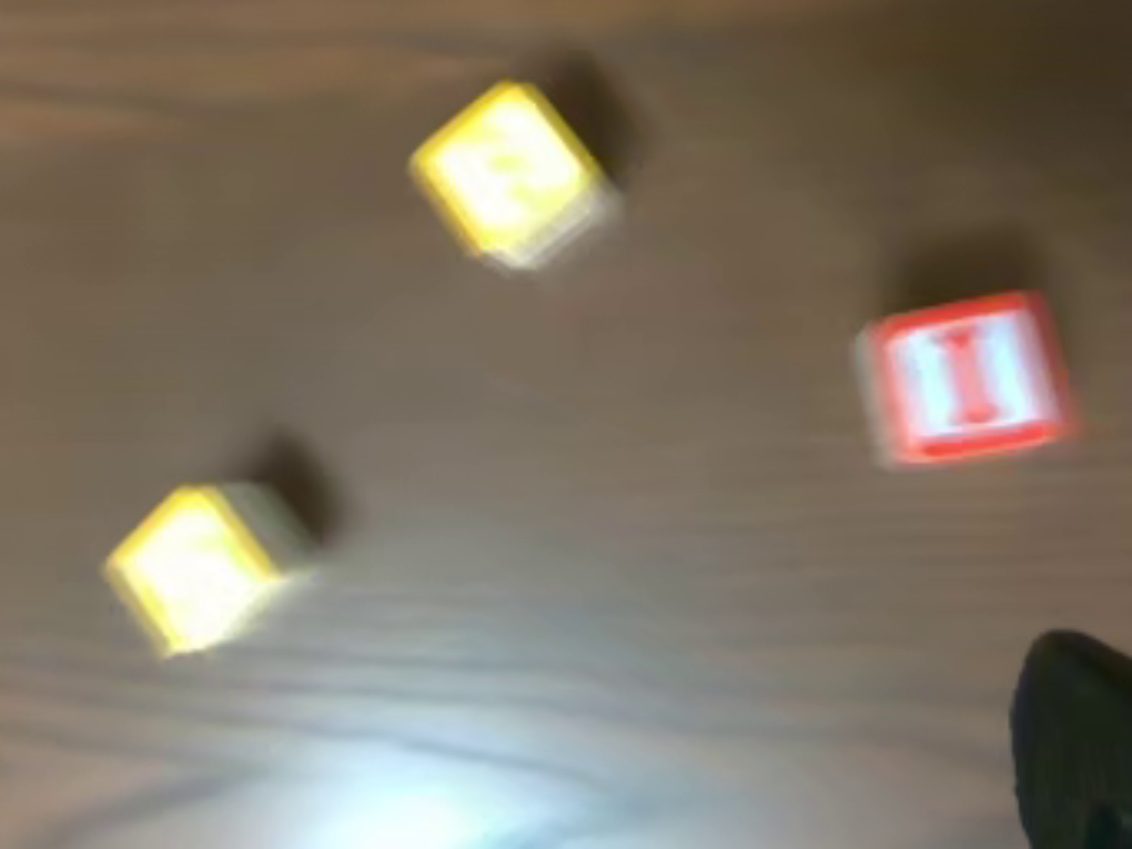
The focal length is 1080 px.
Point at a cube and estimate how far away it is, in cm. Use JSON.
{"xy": [960, 361], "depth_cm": 21.3}
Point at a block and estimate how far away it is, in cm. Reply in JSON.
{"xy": [211, 557], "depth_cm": 25.8}
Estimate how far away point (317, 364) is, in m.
0.29
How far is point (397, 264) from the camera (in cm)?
28.4
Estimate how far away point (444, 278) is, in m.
0.28
